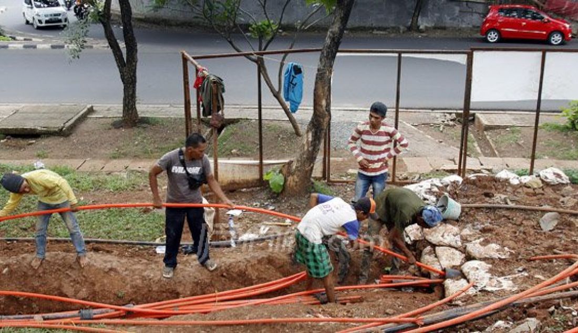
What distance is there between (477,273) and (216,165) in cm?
372

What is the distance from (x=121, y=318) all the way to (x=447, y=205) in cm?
423

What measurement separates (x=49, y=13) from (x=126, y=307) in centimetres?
2268

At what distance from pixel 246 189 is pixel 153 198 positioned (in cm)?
295

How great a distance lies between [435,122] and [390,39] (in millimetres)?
10885

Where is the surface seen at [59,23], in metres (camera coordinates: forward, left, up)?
(26.69, 9.79, 6.09)

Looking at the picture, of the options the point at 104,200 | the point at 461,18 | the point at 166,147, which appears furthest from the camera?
the point at 461,18

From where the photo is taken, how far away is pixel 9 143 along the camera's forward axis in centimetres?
1332

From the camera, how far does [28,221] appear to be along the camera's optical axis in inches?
348

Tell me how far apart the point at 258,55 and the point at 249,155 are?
9.91 feet

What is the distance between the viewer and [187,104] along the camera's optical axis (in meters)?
8.96

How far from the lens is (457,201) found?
863 cm

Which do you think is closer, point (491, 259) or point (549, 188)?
point (491, 259)

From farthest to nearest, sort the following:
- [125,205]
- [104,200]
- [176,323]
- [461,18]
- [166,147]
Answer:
[461,18]
[166,147]
[104,200]
[125,205]
[176,323]

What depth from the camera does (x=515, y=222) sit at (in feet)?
26.7

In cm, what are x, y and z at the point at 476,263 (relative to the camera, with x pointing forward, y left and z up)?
(716, -215, -111)

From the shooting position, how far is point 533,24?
2217 cm

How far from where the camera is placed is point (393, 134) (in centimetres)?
804

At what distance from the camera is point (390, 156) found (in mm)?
8125

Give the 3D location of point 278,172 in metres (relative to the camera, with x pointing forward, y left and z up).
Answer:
(9.66, 0.17, -0.09)

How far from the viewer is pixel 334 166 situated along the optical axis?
37.2 feet

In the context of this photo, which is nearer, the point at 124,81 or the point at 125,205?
the point at 125,205

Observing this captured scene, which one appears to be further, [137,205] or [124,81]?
[124,81]
